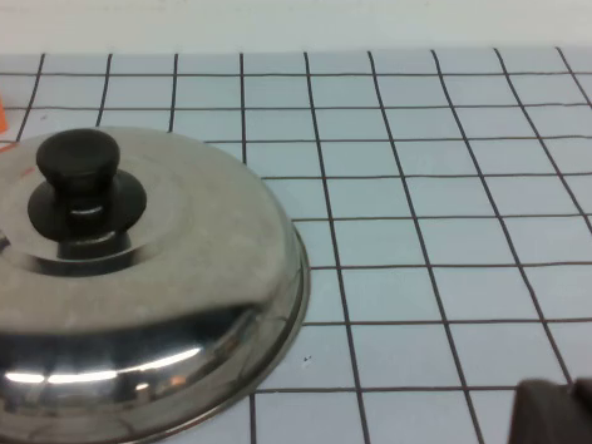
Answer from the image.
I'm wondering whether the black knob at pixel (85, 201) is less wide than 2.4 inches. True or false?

True

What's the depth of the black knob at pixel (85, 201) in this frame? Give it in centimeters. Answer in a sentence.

From the viewpoint of this photo, the black knob at pixel (85, 201) is 35.2 centimeters away.

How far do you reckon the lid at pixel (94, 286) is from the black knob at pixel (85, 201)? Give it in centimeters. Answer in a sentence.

distance from the lid at pixel (94, 286) to the black knob at pixel (85, 201) is roughly 4.4 centimeters

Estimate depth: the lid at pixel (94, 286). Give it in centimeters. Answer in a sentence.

The lid at pixel (94, 286) sits 33.2 centimeters from the camera.

